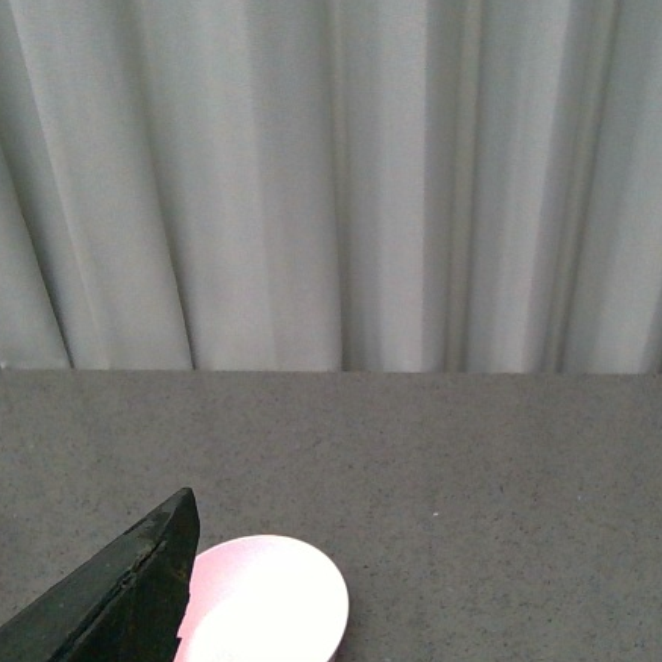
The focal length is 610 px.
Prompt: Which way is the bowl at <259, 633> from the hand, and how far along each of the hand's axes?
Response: left by 0.093m, down by 0.290m and forward by 0.185m

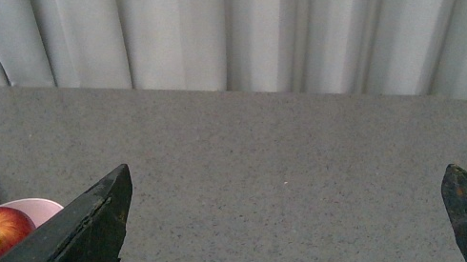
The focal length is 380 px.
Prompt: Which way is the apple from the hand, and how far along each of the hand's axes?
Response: left by 0.215m, down by 0.201m and forward by 0.149m

